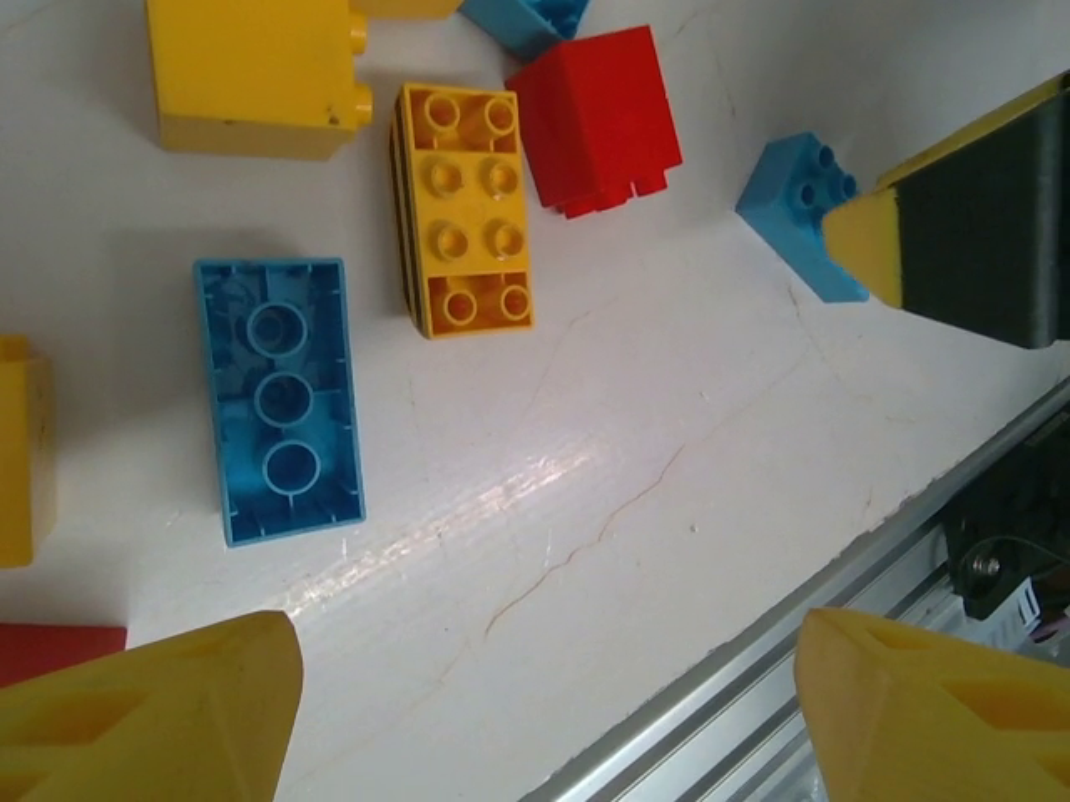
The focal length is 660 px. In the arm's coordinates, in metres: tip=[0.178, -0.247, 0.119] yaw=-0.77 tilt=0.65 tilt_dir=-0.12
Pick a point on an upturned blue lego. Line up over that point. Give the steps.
Upturned blue lego: pixel (281, 398)
Going straight down, the gripper lands at: (353, 504)
Gap right in the picture ≈ -0.021 m
Gap up in the picture ≈ 0.032 m
Picture right, in the arm's axes = (cos(yaw), sin(yaw)) = (cos(-0.77), sin(-0.77)) = (0.718, -0.696)
Picture up, in the arm's axes = (-sin(yaw), cos(yaw)) = (0.696, 0.718)
Move = gap right × picture right + gap up × picture up = -0.021 × (0.718, -0.696) + 0.032 × (0.696, 0.718) = (0.007, 0.038) m
Target = tip + move = (0.178, -0.247) + (0.007, 0.038) = (0.185, -0.209) m
Length of the move = √(0.007² + 0.038²) = 0.039 m
Lined up before moving (within 0.02 m)? 0.039 ≥ 0.02, so no
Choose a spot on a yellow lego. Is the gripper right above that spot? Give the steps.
Yellow lego: pixel (467, 209)
Going straight down, the gripper lands at: (353, 504)
Gap right in the picture ≈ 0.026 m
Gap up in the picture ≈ 0.080 m
Picture right, in the arm's axes = (cos(yaw), sin(yaw)) = (cos(-0.77), sin(-0.77)) = (0.718, -0.696)
Picture up, in the arm's axes = (-sin(yaw), cos(yaw)) = (0.696, 0.718)
Move = gap right × picture right + gap up × picture up = 0.026 × (0.718, -0.696) + 0.080 × (0.696, 0.718) = (0.074, 0.039) m
Target = tip + move = (0.178, -0.247) + (0.074, 0.039) = (0.252, -0.208) m
Length of the move = √(0.074² + 0.039²) = 0.084 m
Lined up (within 0.02 m)? 0.084 ≥ 0.02, so no
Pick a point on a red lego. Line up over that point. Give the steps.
Red lego: pixel (594, 119)
Going straight down, the gripper lands at: (353, 504)
Gap right in the picture ≈ 0.058 m
Gap up in the picture ≈ 0.104 m
Picture right, in the arm's axes = (cos(yaw), sin(yaw)) = (cos(-0.77), sin(-0.77)) = (0.718, -0.696)
Picture up, in the arm's axes = (-sin(yaw), cos(yaw)) = (0.696, 0.718)
Move = gap right × picture right + gap up × picture up = 0.058 × (0.718, -0.696) + 0.104 × (0.696, 0.718) = (0.114, 0.034) m
Target = tip + move = (0.178, -0.247) + (0.114, 0.034) = (0.292, -0.213) m
Length of the move = √(0.114² + 0.034²) = 0.119 m
Lined up before moving (within 0.02 m)? 0.119 ≥ 0.02, so no
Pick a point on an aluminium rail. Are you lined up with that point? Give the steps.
Aluminium rail: pixel (937, 518)
Going straight down, the gripper lands at: (353, 504)
Gap right in the picture ≈ 0.293 m
Gap up in the picture ≈ -0.046 m
Picture right, in the arm's axes = (cos(yaw), sin(yaw)) = (cos(-0.77), sin(-0.77)) = (0.718, -0.696)
Picture up, in the arm's axes = (-sin(yaw), cos(yaw)) = (0.696, 0.718)
Move = gap right × picture right + gap up × picture up = 0.293 × (0.718, -0.696) + (-0.046) × (0.696, 0.718) = (0.178, -0.237) m
Target = tip + move = (0.178, -0.247) + (0.178, -0.237) = (0.356, -0.484) m
Length of the move = √(0.178² + (-0.237)²) = 0.296 m
Lined up (within 0.02 m)? 0.296 ≥ 0.02, so no
